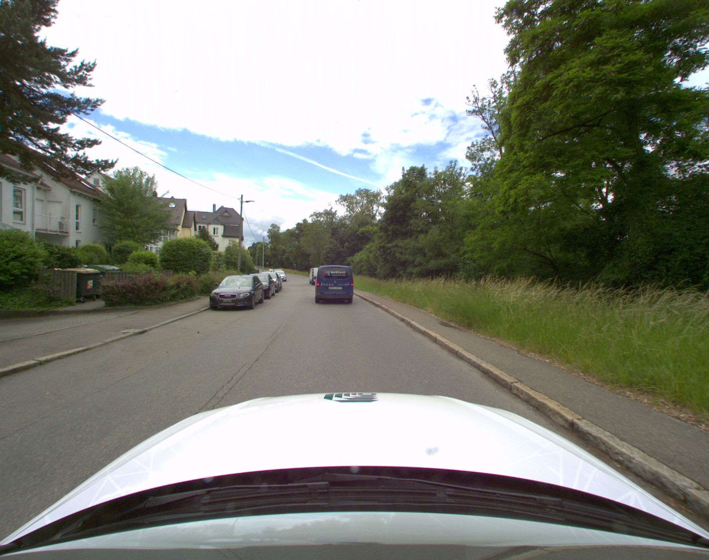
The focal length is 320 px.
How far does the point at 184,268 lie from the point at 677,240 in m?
21.2

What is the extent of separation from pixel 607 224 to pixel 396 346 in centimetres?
1019

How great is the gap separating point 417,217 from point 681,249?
2114 cm

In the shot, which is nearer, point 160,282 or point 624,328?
point 624,328

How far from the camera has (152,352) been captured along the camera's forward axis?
6.42 meters

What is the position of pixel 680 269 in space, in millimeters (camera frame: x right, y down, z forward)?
(9911, -308, 10092)

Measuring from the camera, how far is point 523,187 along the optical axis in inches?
389

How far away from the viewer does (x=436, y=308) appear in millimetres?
11355

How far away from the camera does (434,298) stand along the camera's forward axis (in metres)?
12.0

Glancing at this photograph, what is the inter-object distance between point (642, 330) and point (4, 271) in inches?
687

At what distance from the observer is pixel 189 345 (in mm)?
7024

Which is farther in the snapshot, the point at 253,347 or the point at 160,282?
the point at 160,282

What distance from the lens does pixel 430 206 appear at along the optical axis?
2702 cm

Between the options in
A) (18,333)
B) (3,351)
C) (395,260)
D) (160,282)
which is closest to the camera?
(3,351)

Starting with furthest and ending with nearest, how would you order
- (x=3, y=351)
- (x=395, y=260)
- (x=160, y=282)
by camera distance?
(x=395, y=260) > (x=160, y=282) > (x=3, y=351)

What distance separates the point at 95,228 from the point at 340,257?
3984 centimetres

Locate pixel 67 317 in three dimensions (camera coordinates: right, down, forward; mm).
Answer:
(-9734, 1246, 10651)

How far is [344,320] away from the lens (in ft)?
34.0

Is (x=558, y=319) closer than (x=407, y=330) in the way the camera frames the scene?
Yes

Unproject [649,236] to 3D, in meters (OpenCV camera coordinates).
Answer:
(8.31, -1.23, 9.30)

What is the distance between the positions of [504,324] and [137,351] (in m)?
7.69

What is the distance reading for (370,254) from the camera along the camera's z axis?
44836mm

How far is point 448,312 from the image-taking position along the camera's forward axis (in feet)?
32.4
